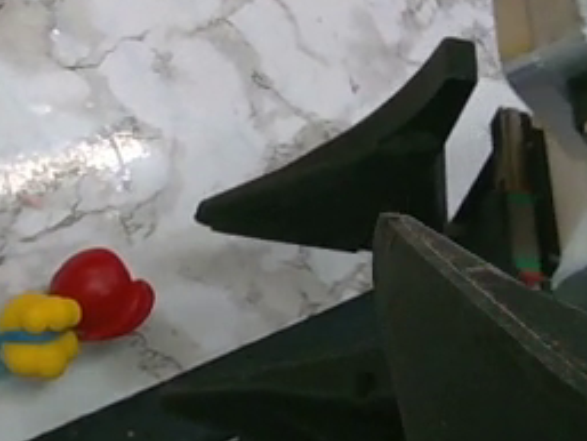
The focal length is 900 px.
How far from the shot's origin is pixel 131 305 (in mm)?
336

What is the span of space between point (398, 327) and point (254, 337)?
0.971 ft

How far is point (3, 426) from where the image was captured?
344mm

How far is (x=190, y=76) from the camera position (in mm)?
447

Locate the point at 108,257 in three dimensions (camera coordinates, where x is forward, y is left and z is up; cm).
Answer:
(34.3, 7.2, -1.4)

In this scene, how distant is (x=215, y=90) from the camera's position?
1.494 ft

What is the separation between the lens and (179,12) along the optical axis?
0.453 meters

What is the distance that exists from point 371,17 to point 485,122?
10.4cm

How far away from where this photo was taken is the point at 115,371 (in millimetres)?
381

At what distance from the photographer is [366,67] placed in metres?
0.534

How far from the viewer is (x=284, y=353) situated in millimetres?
444

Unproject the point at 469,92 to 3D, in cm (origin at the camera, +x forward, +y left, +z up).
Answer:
(29.3, -5.5, 4.1)

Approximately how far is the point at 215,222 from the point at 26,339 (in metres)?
0.086

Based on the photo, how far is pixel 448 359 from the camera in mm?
119

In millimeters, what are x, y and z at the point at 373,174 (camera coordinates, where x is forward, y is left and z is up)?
(322, -27, 17)

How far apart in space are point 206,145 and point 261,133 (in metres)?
0.037

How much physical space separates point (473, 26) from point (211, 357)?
0.320m

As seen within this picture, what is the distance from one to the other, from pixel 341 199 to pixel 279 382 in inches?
3.20
